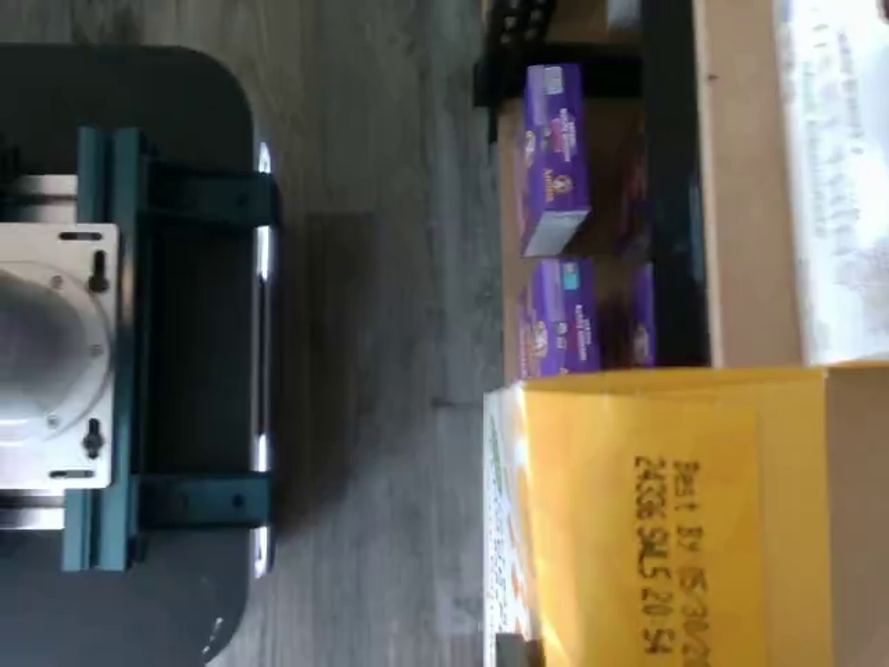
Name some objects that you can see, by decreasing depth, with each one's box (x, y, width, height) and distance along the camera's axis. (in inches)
- purple box: [631, 264, 25, 103], 31.9 in
- purple box: [518, 64, 72, 193], 30.7 in
- purple box: [518, 258, 82, 120], 30.1 in
- black shelf rack: [474, 0, 236, 367], 13.8 in

